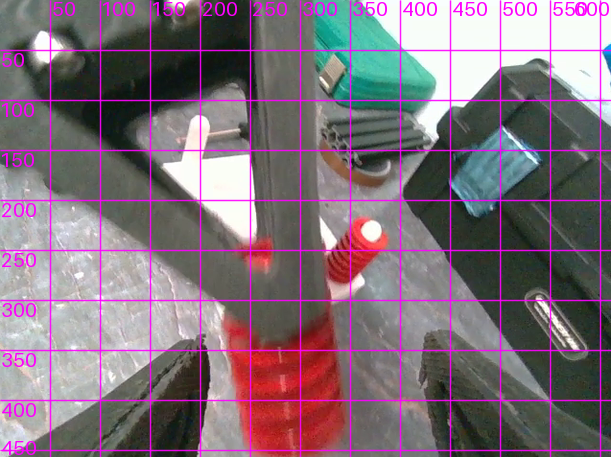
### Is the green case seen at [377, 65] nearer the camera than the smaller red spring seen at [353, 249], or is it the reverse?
Looks like the smaller red spring.

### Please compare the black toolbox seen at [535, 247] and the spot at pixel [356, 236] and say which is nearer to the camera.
The spot at pixel [356, 236] is nearer the lens.

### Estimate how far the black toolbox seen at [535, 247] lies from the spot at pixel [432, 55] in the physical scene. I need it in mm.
414 millimetres

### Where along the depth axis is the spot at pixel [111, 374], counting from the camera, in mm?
215 millimetres, roughly.

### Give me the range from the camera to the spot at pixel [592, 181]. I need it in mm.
Around 285 millimetres.

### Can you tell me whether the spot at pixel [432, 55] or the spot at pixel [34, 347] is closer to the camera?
That would be the spot at pixel [34, 347].

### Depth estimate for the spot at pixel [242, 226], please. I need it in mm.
Somewhere near 302 millimetres.

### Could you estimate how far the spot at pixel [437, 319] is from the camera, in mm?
It's 347 millimetres away.

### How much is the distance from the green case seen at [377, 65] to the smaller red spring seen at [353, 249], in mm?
Just about 354 millimetres.

